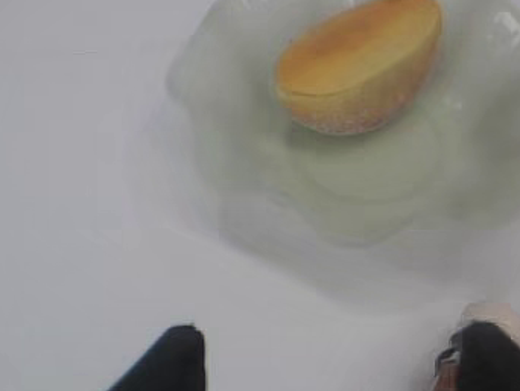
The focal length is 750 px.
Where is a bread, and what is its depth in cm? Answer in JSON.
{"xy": [355, 69], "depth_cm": 39.8}
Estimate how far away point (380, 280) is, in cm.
38.6
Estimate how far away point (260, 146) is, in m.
0.430
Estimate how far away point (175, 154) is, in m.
0.436
